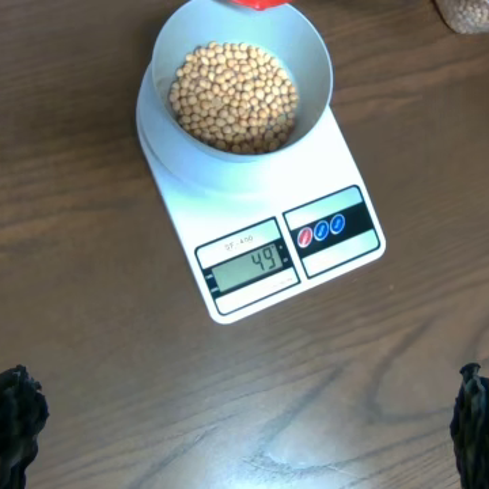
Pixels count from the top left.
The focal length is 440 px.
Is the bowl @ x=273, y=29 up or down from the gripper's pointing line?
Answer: up
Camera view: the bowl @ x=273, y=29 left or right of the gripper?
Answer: right
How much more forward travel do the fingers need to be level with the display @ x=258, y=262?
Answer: around 227mm
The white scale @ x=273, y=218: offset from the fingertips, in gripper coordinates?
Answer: right by 16mm, down by 59mm, forward by 244mm
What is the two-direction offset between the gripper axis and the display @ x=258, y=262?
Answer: right by 4mm, down by 89mm
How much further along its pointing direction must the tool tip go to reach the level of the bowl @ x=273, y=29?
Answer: around 282mm
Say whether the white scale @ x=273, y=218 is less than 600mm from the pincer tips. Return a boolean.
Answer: true
